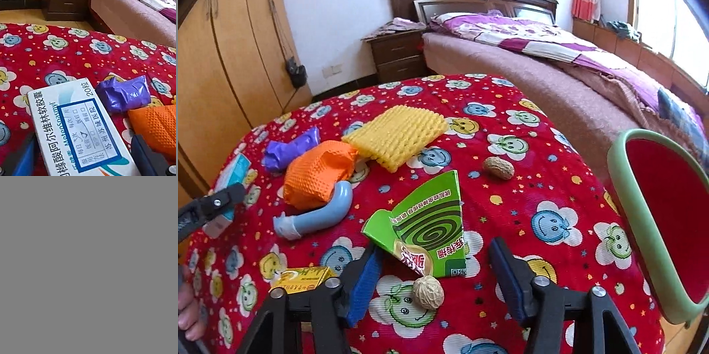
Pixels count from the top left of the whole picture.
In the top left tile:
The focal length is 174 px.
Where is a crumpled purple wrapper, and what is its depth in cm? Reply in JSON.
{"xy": [124, 95], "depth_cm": 17.3}
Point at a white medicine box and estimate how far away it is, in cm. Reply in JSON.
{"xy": [81, 144], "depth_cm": 10.0}
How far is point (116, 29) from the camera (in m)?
1.22
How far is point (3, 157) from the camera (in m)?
0.12
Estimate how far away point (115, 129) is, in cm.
10.8
